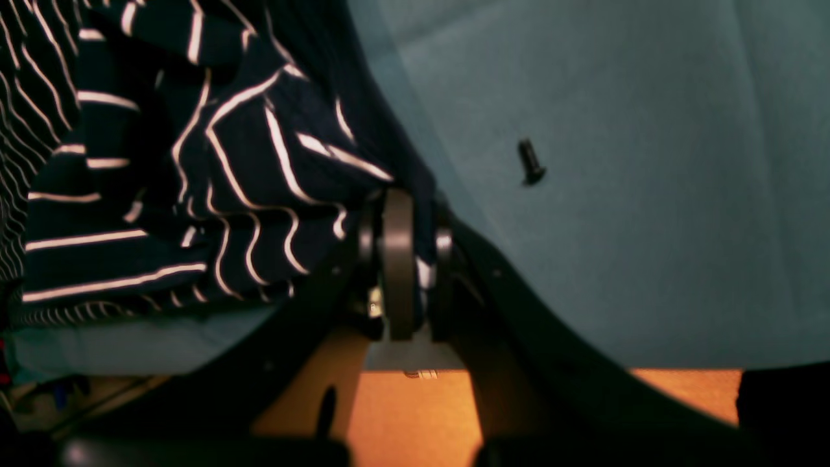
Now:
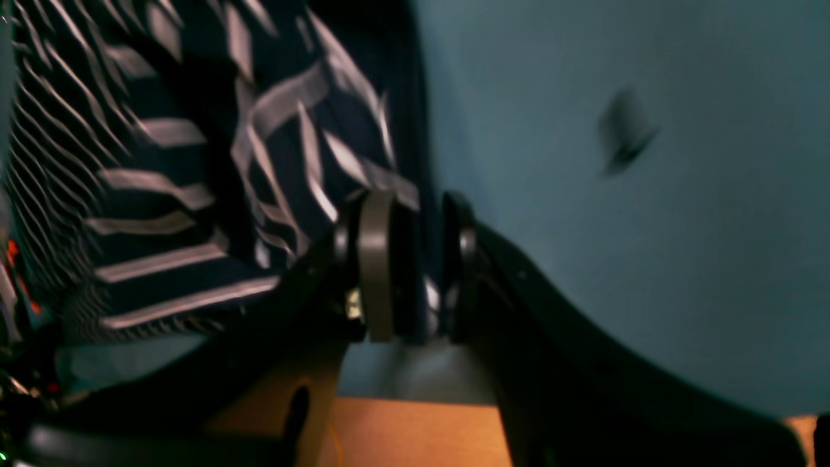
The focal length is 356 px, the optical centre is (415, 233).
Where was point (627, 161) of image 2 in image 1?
[534, 181]
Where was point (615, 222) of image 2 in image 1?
[525, 226]
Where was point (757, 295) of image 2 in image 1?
[621, 279]
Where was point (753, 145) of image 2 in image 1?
[614, 172]
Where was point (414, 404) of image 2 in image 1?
[372, 380]
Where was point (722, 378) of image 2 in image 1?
[600, 341]
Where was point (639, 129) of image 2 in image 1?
[539, 157]
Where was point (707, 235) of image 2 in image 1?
[587, 236]
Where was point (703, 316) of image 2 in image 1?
[587, 296]
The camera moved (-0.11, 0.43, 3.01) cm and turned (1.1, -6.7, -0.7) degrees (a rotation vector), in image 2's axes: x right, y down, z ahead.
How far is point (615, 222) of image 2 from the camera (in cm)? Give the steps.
Match in image 1: (525, 226)
Lens distortion: small
Corrected for the turn = (525, 226) rotated by (-1.1, 6.7, 0.7) degrees = (573, 234)
Parallax in x = 573 - 615 = -42 px
Pixels from centre = 573 - 415 = 158 px
Depth = (focal length * move right - pixels from centre * move ahead) / parallax = (356 * (-0.11) - 158 * 3.01) / (-42) = (-39.16 - 475.58) / (-42) = -514.74 / (-42) = 12.3 cm
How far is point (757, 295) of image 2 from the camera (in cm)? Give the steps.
Match in image 1: (621, 279)
Lens distortion: small
Corrected for the turn = (621, 279) rotated by (-1.1, 6.7, 0.7) degrees = (681, 293)
Parallax in x = 681 - 757 = -76 px
Pixels from centre = 681 - 415 = 266 px
Depth = (focal length * move right - pixels from centre * move ahead) / parallax = (356 * (-0.11) - 266 * 3.01) / (-76) = (-39.16 - 800.66) / (-76) = -839.82 / (-76) = 11.1 cm
